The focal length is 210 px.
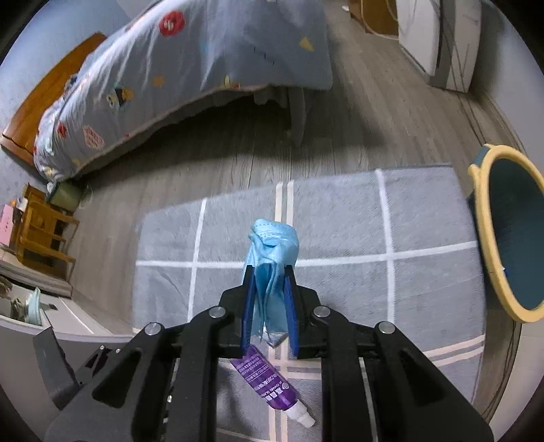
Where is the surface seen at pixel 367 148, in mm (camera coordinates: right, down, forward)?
(273, -208, 510)

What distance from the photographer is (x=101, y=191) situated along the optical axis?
3.044ft

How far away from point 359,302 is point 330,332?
15.7 cm

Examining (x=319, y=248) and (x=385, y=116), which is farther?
(x=385, y=116)

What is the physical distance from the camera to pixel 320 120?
1.948ft

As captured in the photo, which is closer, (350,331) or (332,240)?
(350,331)

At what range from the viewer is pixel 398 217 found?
0.210 metres

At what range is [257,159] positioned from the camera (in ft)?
1.999

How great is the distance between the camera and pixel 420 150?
0.456 metres

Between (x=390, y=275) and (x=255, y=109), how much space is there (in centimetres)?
72.5

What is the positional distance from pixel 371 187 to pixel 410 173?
6.0cm

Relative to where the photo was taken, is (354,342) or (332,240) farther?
(332,240)

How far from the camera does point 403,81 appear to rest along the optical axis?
0.561m

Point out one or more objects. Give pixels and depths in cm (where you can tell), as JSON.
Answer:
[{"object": "patterned blue cover", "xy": [170, 68], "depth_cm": 39.7}, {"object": "white cabinet", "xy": [439, 41]}, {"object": "crumpled blue face mask", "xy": [272, 245], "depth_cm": 12.1}]

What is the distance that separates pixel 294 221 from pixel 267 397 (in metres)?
0.207

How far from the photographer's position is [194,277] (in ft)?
0.884

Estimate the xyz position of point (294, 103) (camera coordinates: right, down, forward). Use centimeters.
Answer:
(6.8, -32.3, 49.7)

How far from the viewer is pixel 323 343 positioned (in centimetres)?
6.5
